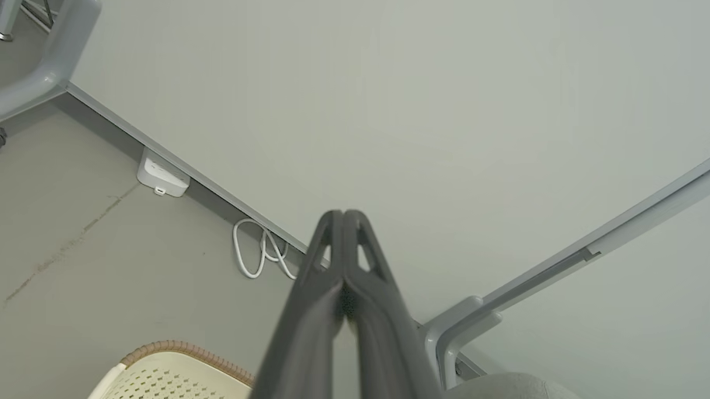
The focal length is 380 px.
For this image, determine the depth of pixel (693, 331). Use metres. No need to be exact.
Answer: 0.92 m
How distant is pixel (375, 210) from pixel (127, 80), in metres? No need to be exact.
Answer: 0.51 m
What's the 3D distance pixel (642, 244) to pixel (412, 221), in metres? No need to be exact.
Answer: 0.49 m
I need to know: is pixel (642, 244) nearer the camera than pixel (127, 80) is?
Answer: no
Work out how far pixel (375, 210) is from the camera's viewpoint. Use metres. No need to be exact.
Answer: 0.77 m
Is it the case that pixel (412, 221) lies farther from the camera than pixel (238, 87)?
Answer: yes
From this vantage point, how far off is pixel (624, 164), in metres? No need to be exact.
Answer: 0.69 m
